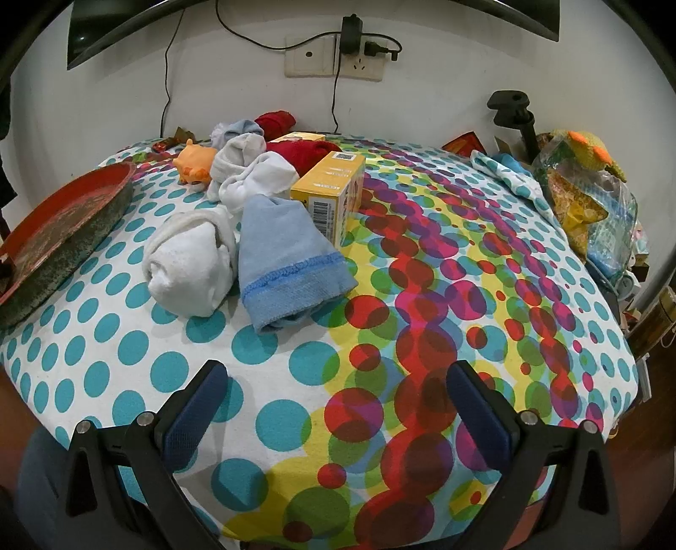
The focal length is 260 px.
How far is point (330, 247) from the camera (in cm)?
13.8
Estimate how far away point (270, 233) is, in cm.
12.6
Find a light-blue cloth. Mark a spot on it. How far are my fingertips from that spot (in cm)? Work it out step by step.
Where the fingertips would meet: at (339, 359), depth ~ 12.9 cm
Light-blue cloth: at (292, 270), depth ~ 11.9 cm
Forward = object depth - fingertip depth = 11.9 - 12.9 = -1.0 cm
Right of the fingertips ~ -2.2 cm
Down from the fingertips ~ -4.5 cm
Total distance = sqrt(forward**2 + right**2 + down**2) = sqrt((-1.0)**2 + (-2.2)**2 + (-4.5)**2) = 5.1 cm
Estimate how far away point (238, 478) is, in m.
0.083
